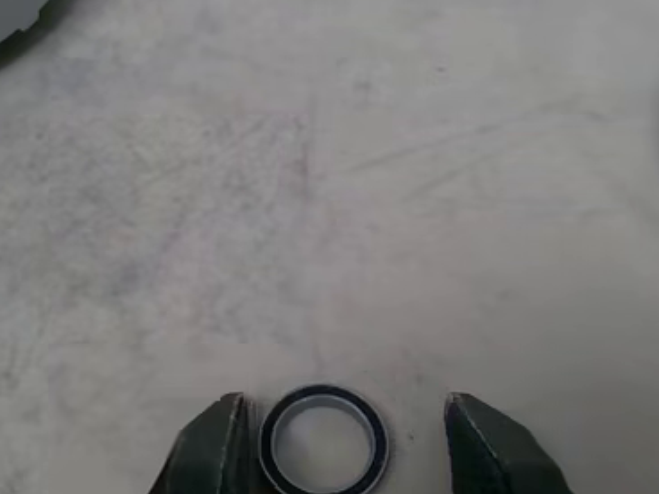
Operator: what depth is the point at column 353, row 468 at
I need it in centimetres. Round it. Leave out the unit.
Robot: 10
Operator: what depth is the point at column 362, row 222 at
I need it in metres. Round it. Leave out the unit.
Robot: 0.13
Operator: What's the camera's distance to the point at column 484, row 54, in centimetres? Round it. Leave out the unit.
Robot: 15
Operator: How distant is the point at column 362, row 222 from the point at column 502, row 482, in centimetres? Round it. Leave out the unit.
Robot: 6
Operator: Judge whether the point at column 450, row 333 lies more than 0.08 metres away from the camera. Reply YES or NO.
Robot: YES
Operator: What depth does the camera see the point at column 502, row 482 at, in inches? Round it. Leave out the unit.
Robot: 3
